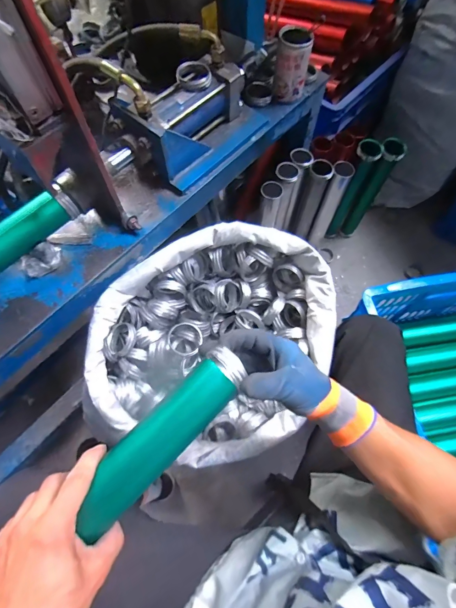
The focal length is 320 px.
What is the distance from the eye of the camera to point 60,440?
2.678 feet

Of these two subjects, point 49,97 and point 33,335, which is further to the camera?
point 33,335

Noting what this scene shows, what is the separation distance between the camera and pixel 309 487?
49.2 centimetres

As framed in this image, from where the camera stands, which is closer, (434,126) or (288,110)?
(288,110)

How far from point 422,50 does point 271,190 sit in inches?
23.30

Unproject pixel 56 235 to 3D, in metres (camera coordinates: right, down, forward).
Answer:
(-0.279, -0.112, 0.530)

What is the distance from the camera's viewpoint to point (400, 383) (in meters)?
0.496

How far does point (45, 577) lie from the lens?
240 mm

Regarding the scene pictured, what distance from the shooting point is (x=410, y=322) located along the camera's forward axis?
0.844m

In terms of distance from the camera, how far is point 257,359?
387 millimetres

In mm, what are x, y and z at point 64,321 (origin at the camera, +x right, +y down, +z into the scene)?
(-273, 29, 548)

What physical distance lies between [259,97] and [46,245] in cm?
51.9

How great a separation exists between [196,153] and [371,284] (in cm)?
75.1

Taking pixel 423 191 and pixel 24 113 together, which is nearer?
pixel 24 113

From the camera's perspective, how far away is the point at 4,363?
482mm

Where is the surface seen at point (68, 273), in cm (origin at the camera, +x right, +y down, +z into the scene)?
(-25.1, -4.8, 51.4)

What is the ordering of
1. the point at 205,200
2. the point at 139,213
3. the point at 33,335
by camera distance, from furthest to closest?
the point at 205,200 > the point at 139,213 > the point at 33,335

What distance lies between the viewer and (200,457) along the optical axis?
1.654 feet

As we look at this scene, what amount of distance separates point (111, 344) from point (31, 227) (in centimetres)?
22.0

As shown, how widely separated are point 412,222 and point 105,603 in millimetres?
1289

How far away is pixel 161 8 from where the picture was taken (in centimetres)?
58.1

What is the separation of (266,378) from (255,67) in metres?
0.602

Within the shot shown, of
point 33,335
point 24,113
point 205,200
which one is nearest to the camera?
point 24,113
